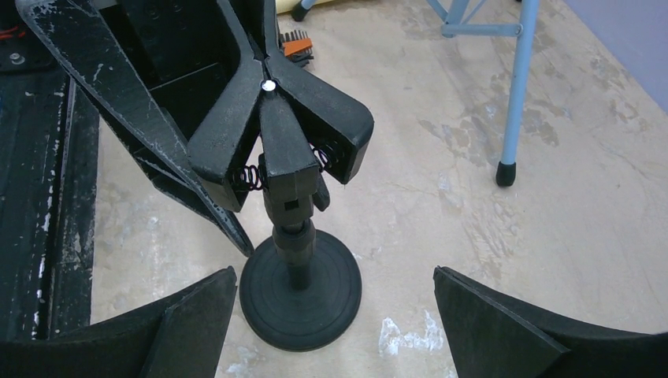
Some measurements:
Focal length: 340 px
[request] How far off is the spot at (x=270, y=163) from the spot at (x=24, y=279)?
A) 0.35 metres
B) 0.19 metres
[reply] A
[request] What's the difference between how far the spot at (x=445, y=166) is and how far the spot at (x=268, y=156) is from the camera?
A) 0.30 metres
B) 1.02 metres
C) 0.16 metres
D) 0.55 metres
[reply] A
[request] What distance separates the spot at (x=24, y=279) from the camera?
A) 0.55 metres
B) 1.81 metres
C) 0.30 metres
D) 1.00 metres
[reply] C
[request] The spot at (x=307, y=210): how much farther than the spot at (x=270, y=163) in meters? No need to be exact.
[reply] 0.03 metres
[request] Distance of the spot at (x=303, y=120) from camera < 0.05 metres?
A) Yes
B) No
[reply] B
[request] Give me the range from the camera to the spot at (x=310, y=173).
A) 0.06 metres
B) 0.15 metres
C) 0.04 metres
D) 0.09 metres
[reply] D
